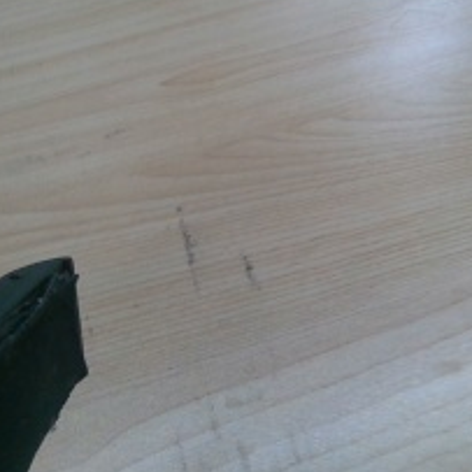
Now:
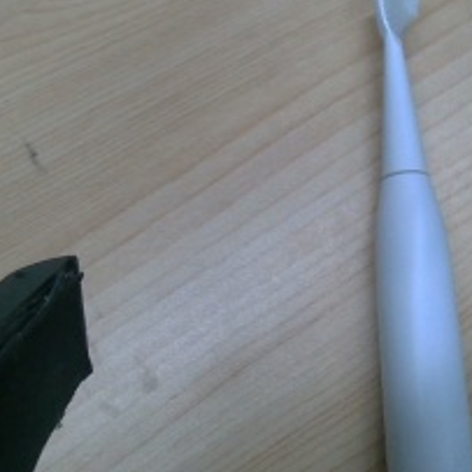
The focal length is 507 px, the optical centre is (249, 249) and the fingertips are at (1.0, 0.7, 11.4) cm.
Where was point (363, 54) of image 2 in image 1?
out of view
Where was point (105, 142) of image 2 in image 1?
[326, 273]
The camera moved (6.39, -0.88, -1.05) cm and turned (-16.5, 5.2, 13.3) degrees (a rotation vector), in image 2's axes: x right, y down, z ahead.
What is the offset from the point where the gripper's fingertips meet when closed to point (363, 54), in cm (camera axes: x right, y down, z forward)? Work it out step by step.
Match in image 1: out of view, so can't triangulate
Depth ≈ 20.1 cm
Right of the camera = (x − centre x) × depth / focal length = (363 − 249) × 20.1 / 507 = 4.5 cm
Down from the camera = (y − centre y) × depth / focal length = (54 − 249) × 20.1 / 507 = -7.7 cm
From the fingertips = (right, down, depth) − fingertips = (4.5, -7.7, 20.1) − (1.0, 0.7, 11.4) = (3.5, -8.4, 8.7) cm
Between the fingers? no
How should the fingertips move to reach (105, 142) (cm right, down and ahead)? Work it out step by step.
Match in image 1: (326, 273)
Lens distortion: small
With the camera's turn undone = (326, 273) rotated by (16.5, -5.2, -13.3) degrees = (268, 113)
Shift in x = 268 − 105 = 163 px
Pixels from centre = 268 − 249 = 19 px
Depth = (focal length × move right − pixels from centre × move ahead) / shift = (507 × 6.39 − 19 × (-1.05)) / 163 = (3239.73 − (-19.95)) / 163 = 3259.68 / 163 = 20.0 cm
Right of the camera = (x − centre x) × depth / focal length = (105 − 249) × 20.0 / 507 = -5.7 cm
Down from the camera = (y − centre y) × depth / focal length = (142 − 249) × 20.0 / 507 = -4.2 cm
From the fingertips = (right, down, depth) − fingertips = (-5.7, -4.2, 20.0) − (1.0, 0.7, 11.4) = (-6.7, -4.9, 8.6) cm
Between the fingers? no
